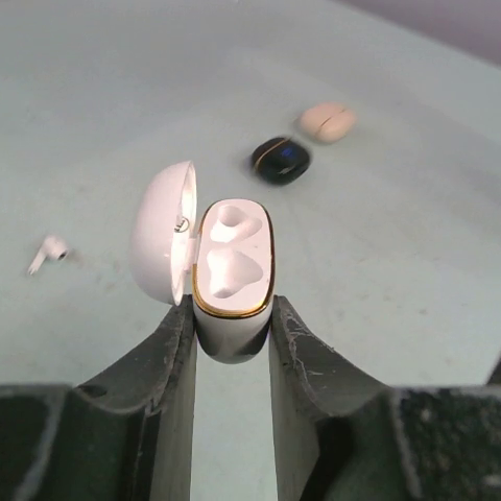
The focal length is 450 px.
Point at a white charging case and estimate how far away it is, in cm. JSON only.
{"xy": [221, 251], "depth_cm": 13.0}
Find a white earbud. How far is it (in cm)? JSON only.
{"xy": [52, 249], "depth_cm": 31.0}
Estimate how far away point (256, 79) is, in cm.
51.7
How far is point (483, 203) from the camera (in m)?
0.412
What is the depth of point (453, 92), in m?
0.551
